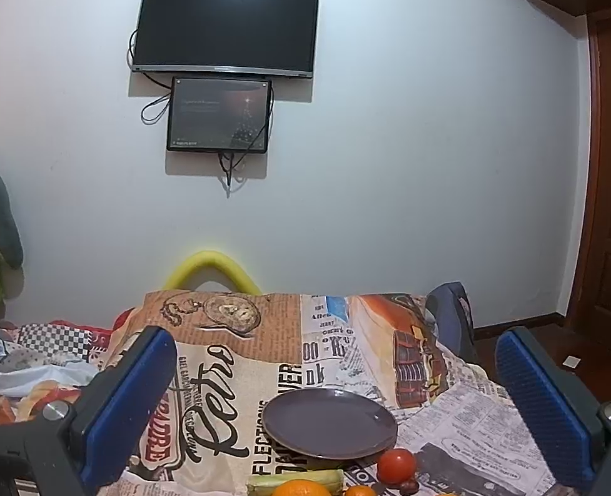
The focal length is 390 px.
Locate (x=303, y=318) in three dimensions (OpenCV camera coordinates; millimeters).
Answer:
(-5, 159, 864)

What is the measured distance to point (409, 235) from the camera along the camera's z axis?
1744 millimetres

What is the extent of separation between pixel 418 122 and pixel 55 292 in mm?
1812

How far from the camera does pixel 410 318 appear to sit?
862mm

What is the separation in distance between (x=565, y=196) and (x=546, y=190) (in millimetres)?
201

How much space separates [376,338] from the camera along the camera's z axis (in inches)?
30.48

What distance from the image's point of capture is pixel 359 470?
43.6 centimetres

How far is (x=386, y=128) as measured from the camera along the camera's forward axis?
5.252 feet

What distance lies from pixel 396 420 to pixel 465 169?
4.950ft

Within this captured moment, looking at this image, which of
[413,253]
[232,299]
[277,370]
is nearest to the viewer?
[277,370]

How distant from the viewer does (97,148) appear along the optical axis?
136.9cm

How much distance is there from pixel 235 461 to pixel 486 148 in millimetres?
1806

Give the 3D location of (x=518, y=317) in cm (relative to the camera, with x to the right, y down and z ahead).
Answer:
(127.5, 44.5, 205.7)

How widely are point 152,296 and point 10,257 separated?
94.5cm

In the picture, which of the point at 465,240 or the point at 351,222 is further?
the point at 465,240

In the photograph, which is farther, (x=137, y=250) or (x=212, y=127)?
(x=137, y=250)

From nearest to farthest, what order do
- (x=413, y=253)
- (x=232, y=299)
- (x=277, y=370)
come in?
(x=277, y=370) → (x=232, y=299) → (x=413, y=253)

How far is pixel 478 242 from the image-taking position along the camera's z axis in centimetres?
184.4

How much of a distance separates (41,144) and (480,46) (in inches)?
82.83

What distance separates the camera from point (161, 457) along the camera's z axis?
424 mm

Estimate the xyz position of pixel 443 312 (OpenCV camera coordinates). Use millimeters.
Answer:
(618, 299, 1646)

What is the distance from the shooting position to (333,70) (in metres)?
1.497

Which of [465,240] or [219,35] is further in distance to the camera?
[465,240]
